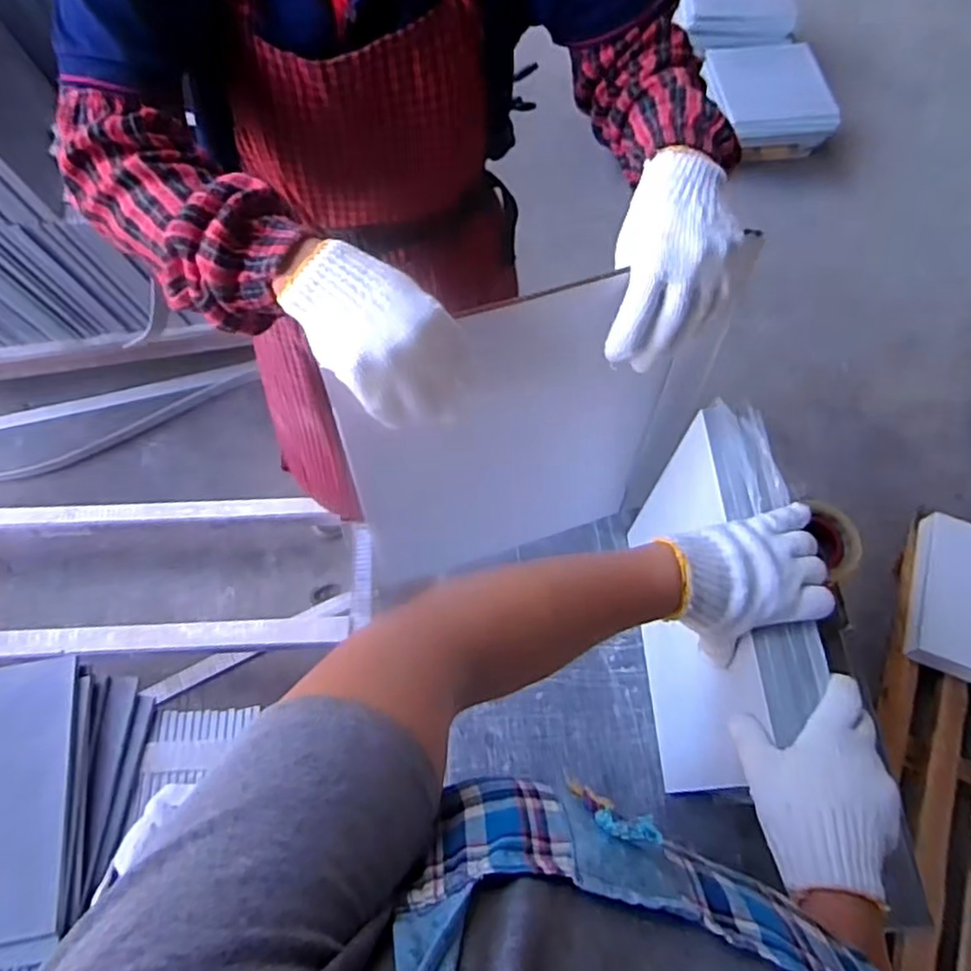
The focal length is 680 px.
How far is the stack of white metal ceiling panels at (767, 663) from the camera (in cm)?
67.6
